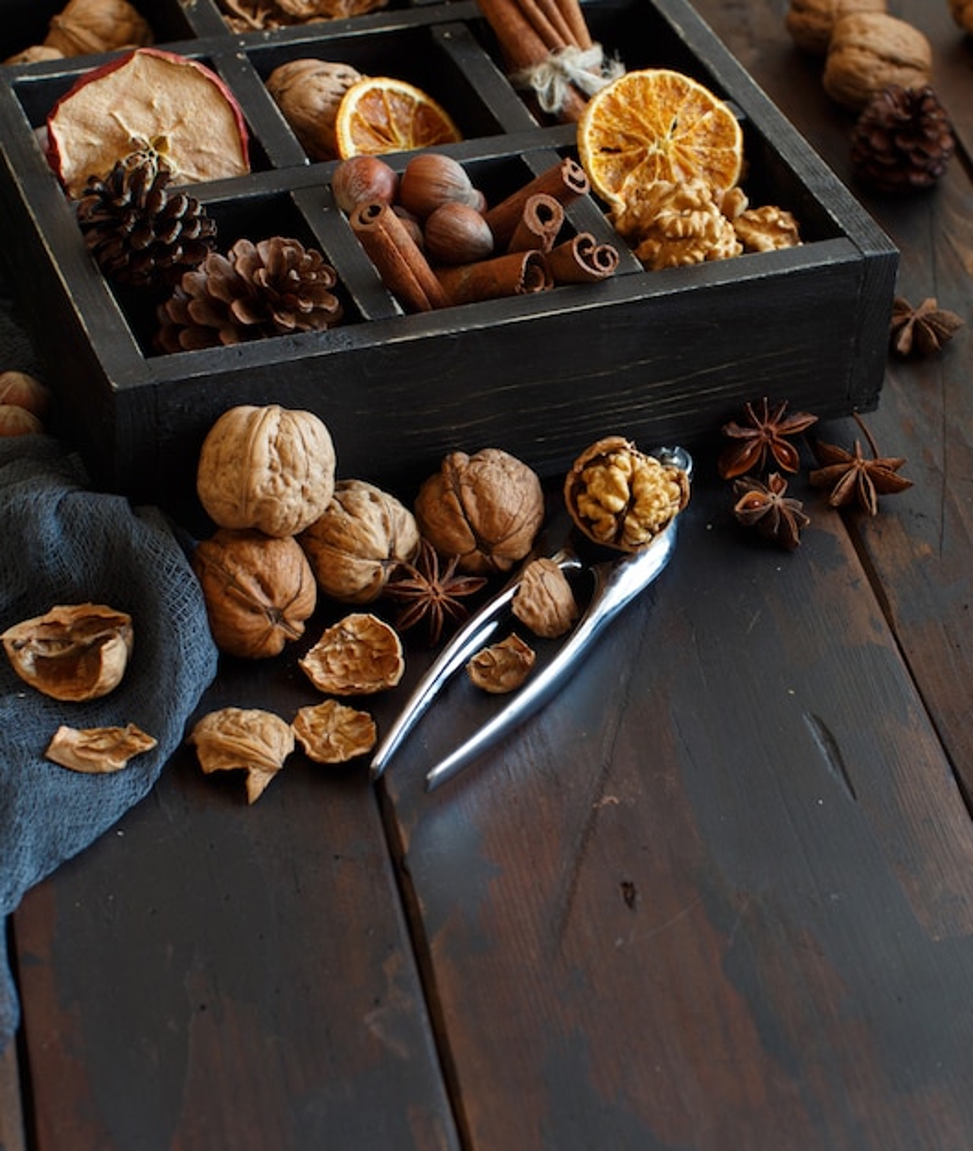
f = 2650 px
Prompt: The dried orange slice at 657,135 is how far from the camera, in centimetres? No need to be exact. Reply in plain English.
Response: Somewhere near 85 cm.

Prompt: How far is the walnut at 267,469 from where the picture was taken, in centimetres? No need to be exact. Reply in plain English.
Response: Depth: 75 cm.

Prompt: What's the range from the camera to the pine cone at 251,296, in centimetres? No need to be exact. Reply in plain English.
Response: It's 78 cm away.

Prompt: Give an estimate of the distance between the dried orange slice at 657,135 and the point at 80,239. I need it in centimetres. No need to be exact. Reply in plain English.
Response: Straight line: 19 cm.

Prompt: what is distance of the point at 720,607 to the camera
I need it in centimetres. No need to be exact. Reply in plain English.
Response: Depth: 79 cm.

